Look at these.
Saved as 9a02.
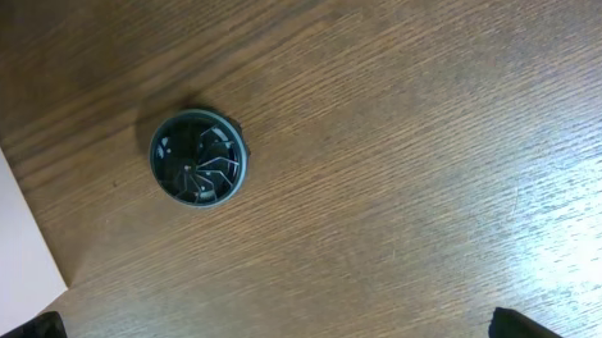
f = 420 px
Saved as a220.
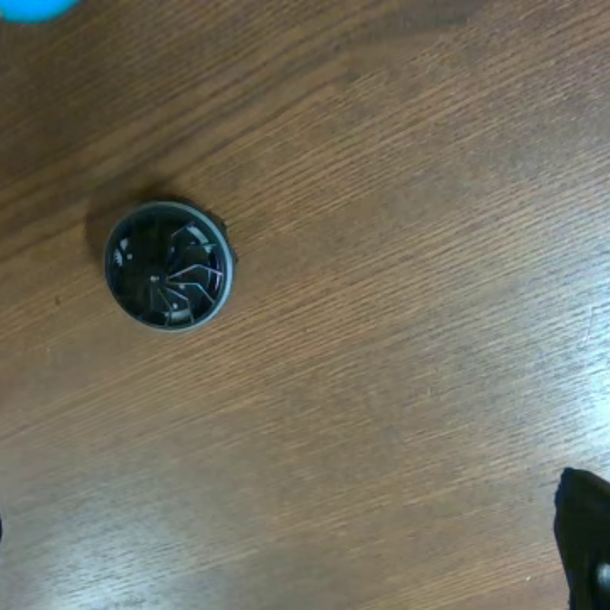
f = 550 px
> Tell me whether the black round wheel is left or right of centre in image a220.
Left
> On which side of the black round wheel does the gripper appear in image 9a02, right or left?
Right
